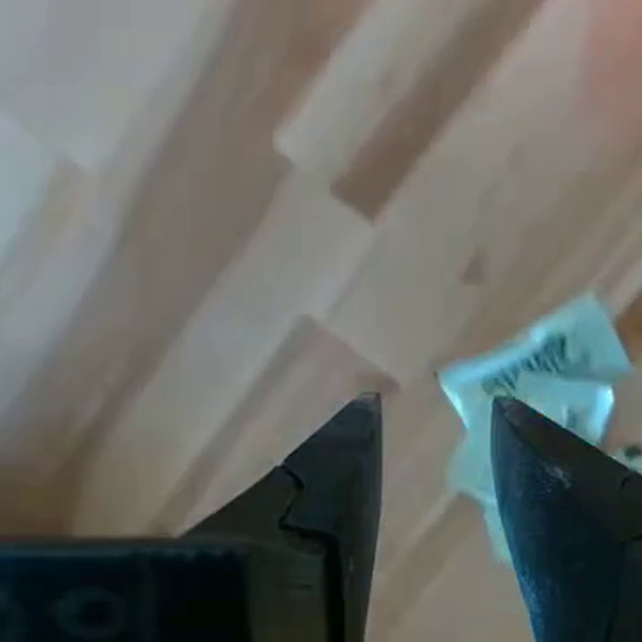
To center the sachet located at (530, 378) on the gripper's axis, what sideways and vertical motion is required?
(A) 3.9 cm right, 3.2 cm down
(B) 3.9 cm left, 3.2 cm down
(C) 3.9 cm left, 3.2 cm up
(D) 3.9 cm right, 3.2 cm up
A
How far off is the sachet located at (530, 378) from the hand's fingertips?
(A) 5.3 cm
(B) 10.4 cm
B
